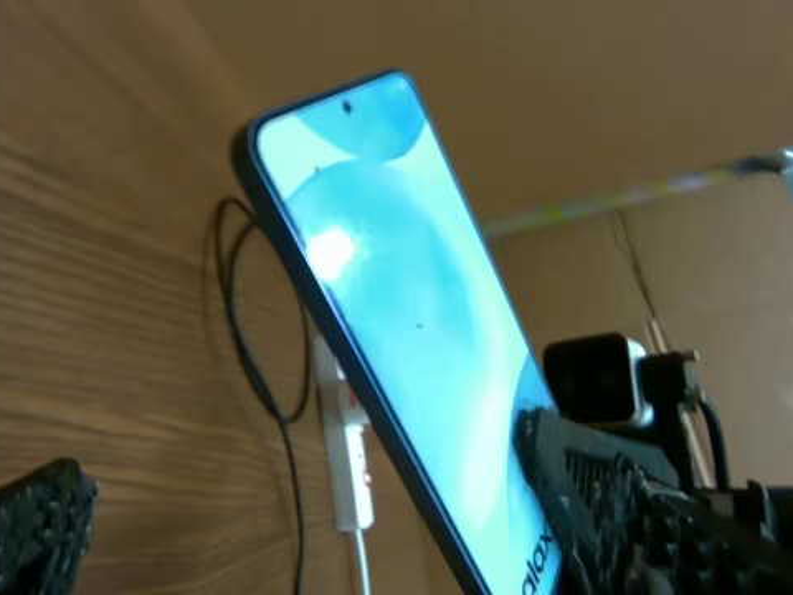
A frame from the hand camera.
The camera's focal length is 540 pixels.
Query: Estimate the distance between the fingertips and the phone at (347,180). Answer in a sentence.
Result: The phone at (347,180) sits 2.6 in from the gripper's fingertips.
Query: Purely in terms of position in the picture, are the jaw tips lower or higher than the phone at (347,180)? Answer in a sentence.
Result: The jaw tips are lower in the picture.
